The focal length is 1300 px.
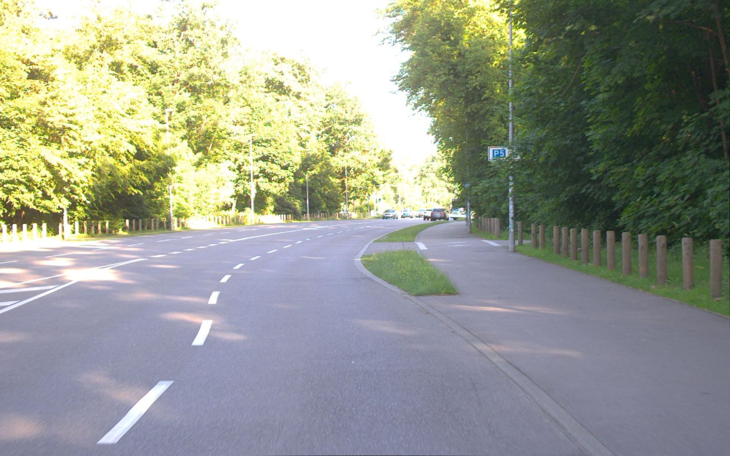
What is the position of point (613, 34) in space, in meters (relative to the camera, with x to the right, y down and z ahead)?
(4.99, -3.74, 25.93)

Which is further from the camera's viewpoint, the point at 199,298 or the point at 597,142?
the point at 597,142

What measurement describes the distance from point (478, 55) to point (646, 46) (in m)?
34.5

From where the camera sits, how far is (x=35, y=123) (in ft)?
196

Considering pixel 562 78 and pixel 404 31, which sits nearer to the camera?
pixel 562 78

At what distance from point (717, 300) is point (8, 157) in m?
46.9

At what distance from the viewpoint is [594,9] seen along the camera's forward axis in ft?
87.7

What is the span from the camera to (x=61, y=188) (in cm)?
6443

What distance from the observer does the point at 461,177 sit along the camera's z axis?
7770 cm

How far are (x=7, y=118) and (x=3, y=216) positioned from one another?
13770mm

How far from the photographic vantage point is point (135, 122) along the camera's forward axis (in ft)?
244

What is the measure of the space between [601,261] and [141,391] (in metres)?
19.7

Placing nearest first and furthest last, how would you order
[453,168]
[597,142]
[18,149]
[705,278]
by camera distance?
[705,278] < [597,142] < [18,149] < [453,168]

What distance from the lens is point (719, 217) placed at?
2620 cm

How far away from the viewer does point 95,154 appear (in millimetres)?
62824

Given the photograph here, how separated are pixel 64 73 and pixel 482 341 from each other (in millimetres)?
53510

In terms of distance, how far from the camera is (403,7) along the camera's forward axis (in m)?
67.3

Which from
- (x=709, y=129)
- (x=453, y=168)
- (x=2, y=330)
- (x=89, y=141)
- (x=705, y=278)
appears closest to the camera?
(x=2, y=330)

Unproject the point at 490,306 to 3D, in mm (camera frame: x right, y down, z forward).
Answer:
(1831, 1176, 18634)

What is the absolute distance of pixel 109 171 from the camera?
70.1 metres

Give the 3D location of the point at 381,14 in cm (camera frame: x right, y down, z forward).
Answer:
(99, -1063, 6668)

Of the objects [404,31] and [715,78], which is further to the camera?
[404,31]

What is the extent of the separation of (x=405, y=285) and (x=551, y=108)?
14183 mm
